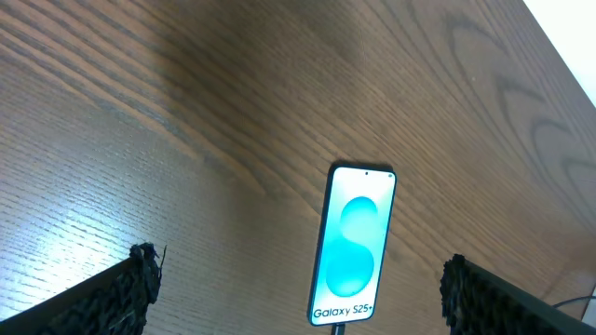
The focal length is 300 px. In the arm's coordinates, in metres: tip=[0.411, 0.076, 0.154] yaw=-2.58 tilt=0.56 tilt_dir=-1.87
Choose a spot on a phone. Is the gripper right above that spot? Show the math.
Phone: pixel (360, 184)
Where the gripper would land: (210, 191)
Gap right in the image ≈ 0.137 m
Gap up in the image ≈ -0.001 m
Image right, in the arm's axes = (cos(yaw), sin(yaw)) = (cos(-2.58), sin(-2.58)) = (-0.846, -0.533)
Image up, in the arm's axes = (-sin(yaw), cos(yaw)) = (0.533, -0.846)
Move = gap right * image right + gap up * image up = 0.137 * (-0.846, -0.533) + (-0.001) * (0.533, -0.846) = (-0.116, -0.072) m
New position = tip + move = (0.411, 0.076) + (-0.116, -0.072) = (0.295, 0.004) m
Distance to move = sqrt((-0.116)^2 + (-0.072)^2) = 0.137 m
Lined up (within 0.02 m)? 0.137 >= 0.02, so no
